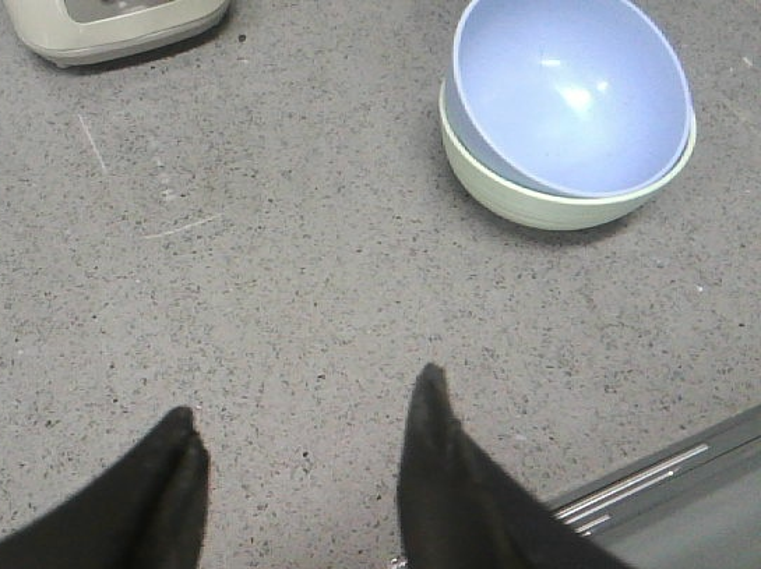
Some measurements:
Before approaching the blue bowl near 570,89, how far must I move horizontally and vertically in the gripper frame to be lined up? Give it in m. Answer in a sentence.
In the gripper frame, pointing the fingers straight at the blue bowl near 570,89 calls for a shift of 0.16 meters to the right and 0.05 meters up.
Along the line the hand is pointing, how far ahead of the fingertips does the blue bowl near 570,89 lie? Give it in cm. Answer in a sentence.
Ignoring sideways offset, the blue bowl near 570,89 is ahead of the fingertips along the gripper's pointing direction by 33 centimeters.
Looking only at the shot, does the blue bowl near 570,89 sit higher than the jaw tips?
Yes.
